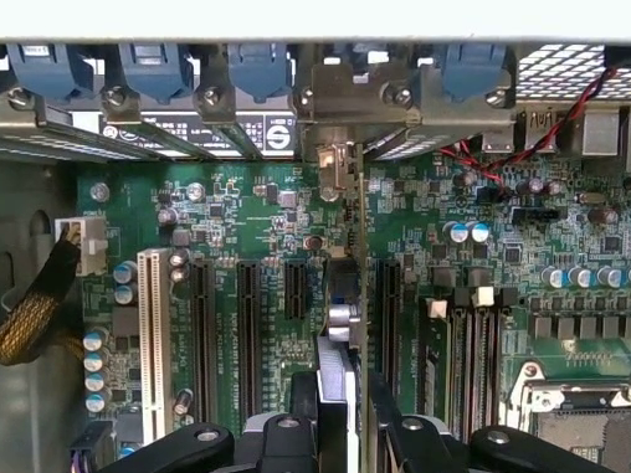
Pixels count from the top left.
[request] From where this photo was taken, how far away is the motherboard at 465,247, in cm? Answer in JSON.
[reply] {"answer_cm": 22.0}
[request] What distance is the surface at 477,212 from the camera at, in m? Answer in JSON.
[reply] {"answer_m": 0.220}
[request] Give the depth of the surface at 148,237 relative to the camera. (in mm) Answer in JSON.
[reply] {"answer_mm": 214}
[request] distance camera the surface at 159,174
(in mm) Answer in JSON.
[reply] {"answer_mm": 212}
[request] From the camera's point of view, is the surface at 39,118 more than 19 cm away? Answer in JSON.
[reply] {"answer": false}
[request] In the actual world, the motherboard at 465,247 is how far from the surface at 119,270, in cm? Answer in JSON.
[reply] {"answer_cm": 15.2}
